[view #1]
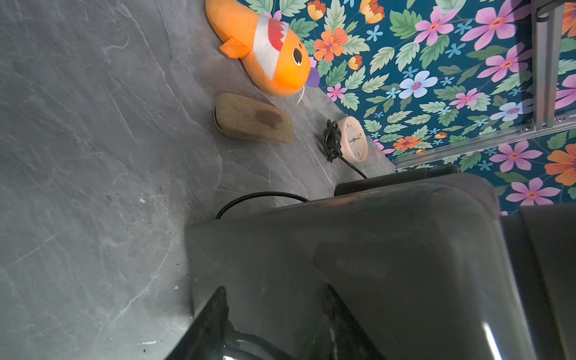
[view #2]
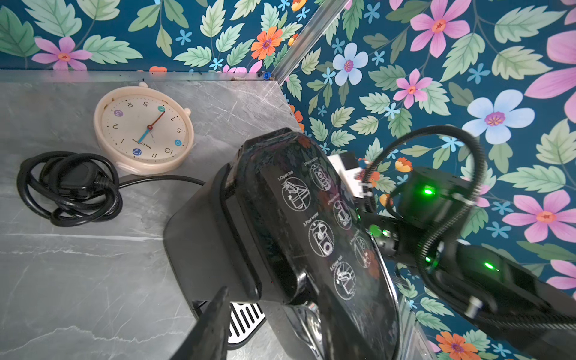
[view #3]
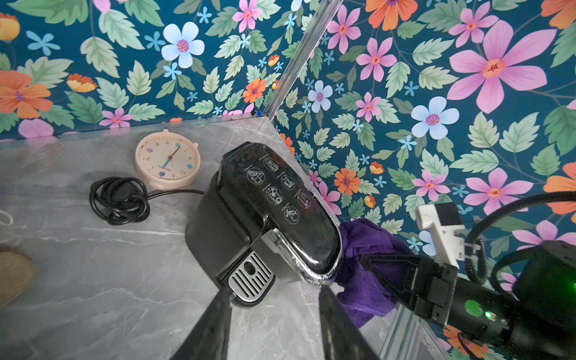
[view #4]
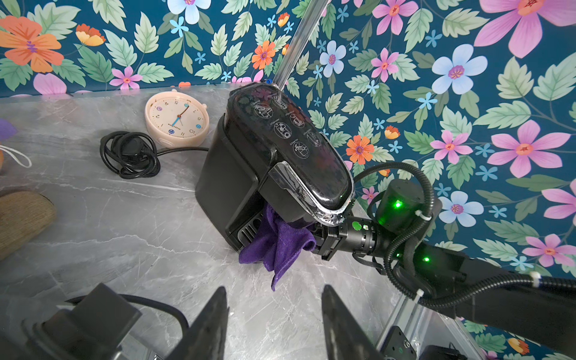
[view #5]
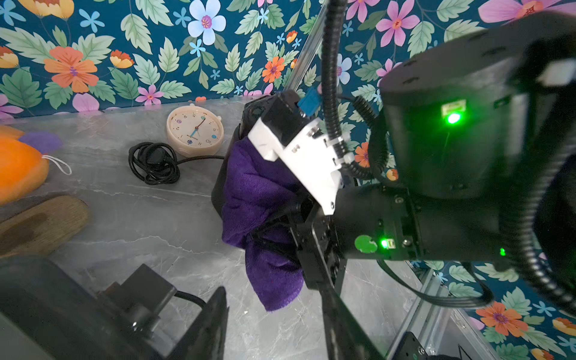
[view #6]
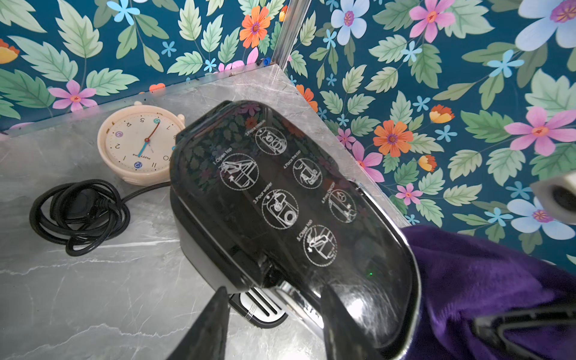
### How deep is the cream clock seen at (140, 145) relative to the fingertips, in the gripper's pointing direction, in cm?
about 24.7 cm

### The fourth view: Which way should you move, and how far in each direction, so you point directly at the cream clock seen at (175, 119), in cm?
left by 22.0 cm, then up by 0.3 cm

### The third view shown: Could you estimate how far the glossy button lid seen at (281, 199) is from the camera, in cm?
about 25.1 cm

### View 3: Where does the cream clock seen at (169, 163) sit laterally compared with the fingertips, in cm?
left by 23.4 cm

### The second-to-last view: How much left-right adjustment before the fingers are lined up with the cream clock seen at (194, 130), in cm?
left by 19.4 cm

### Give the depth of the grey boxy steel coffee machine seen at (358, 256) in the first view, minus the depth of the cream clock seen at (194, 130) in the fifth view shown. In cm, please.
-38.2 cm

